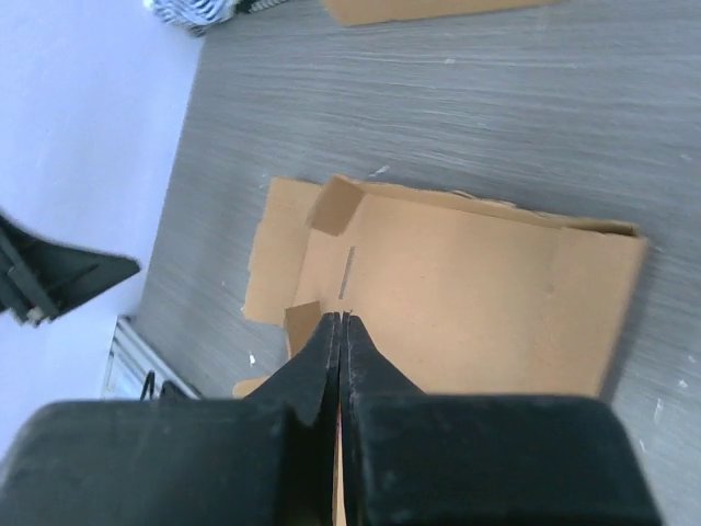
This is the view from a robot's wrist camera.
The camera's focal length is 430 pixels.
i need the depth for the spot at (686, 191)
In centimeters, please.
28.8 centimeters

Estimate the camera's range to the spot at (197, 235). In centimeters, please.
66.2 centimeters

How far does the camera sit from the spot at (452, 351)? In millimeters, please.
386 millimeters

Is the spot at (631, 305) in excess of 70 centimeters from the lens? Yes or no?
no

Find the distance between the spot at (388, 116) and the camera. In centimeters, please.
44.9 centimeters

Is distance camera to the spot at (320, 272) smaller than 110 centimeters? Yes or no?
yes

